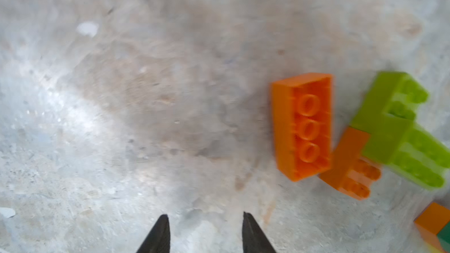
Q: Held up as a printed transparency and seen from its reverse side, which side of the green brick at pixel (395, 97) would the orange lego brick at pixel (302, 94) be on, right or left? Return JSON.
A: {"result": "right"}
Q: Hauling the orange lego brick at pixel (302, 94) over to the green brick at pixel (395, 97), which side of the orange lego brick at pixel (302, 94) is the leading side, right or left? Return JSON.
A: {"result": "right"}
